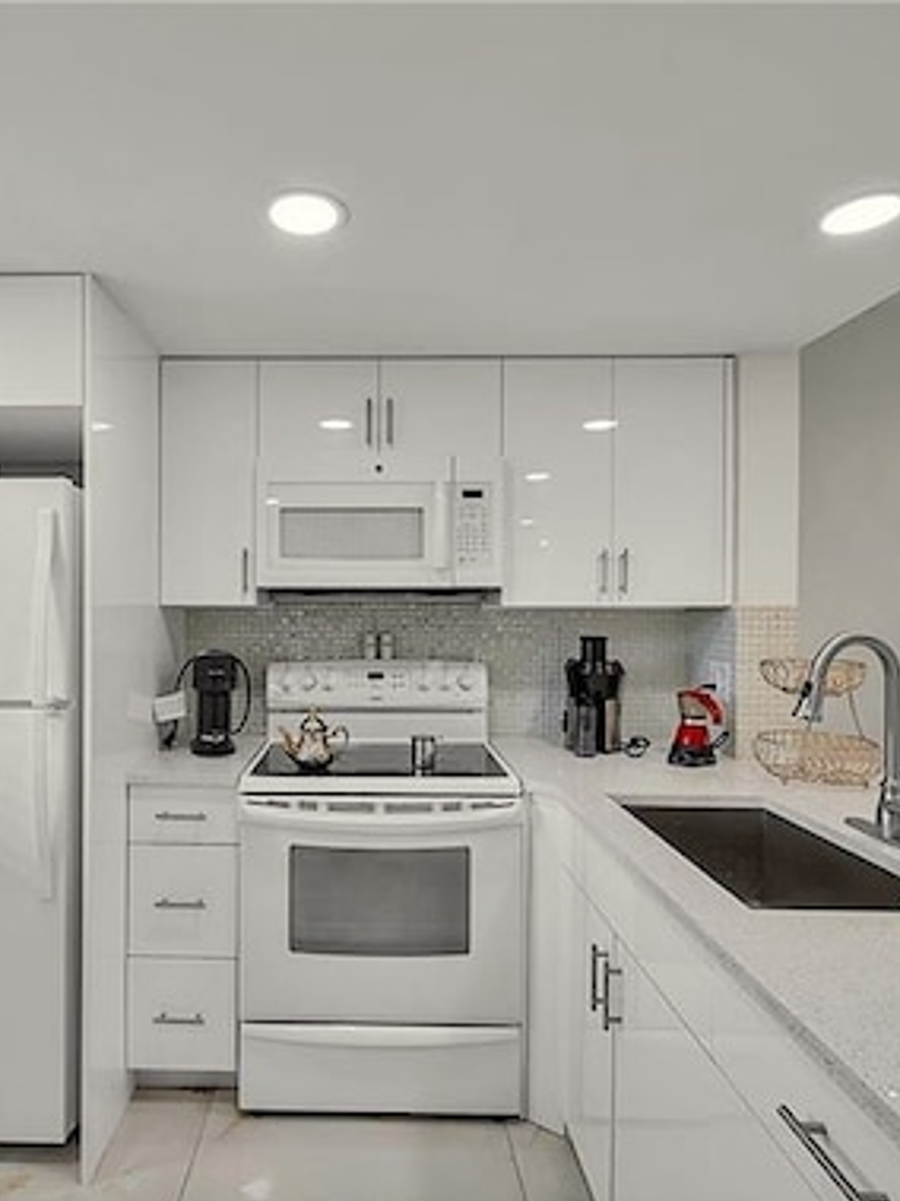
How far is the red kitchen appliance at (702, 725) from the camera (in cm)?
264.8
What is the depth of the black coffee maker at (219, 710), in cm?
281.8
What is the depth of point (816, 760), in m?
2.35
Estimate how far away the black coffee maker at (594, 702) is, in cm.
284.2
